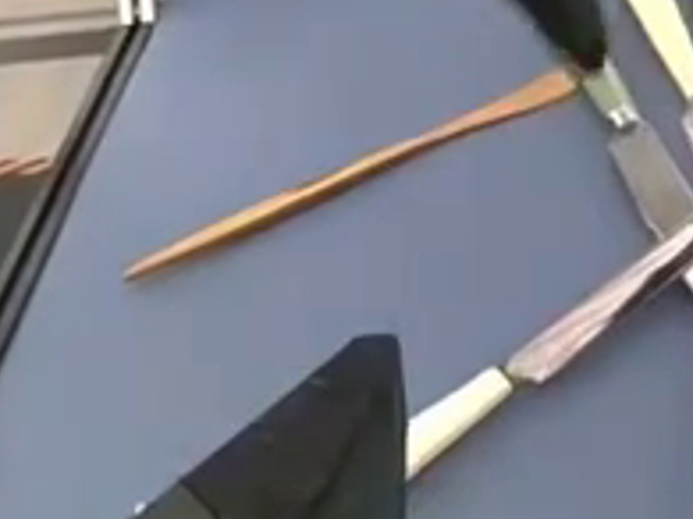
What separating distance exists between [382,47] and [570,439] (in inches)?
9.17

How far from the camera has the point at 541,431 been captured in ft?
1.250

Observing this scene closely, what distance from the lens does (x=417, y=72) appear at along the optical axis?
0.518m

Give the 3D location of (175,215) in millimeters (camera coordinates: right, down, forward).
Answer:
(-72, -20, 507)

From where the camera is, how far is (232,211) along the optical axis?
498 mm

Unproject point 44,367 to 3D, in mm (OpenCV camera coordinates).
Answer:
(-118, 42, 475)

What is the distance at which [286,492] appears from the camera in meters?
0.073

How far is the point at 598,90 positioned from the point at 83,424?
24.1 cm

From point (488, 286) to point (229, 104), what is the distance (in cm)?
17.9

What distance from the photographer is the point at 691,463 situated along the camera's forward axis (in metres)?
0.355

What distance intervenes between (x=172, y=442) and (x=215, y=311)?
59 mm

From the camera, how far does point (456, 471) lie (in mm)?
383

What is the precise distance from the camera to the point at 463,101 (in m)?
0.496

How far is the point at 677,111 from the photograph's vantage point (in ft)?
1.474

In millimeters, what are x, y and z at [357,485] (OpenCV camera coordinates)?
(1, 15, 80)

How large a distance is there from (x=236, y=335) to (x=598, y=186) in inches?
5.96

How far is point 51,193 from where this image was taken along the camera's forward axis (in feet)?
1.770
